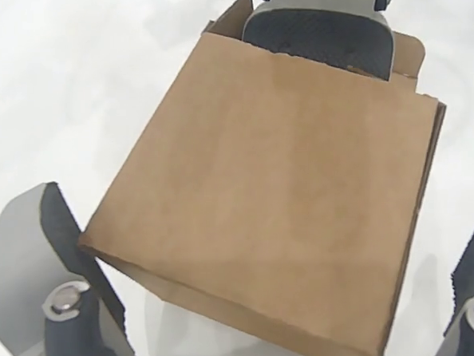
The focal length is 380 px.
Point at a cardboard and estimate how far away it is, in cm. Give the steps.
Pixel: (263, 202)
Opposite edges: (152, 116), (416, 219)
Size in pixels = √((416 - 152)² + (219 - 116)²) = 283 px
Real size ≈ 7.8 cm
Depth = focal length · real size / size in pixels = 380 · 7.8 / 283 = 10.5 cm
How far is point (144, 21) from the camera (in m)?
0.241
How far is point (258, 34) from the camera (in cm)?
14.7
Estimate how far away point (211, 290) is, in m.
0.090
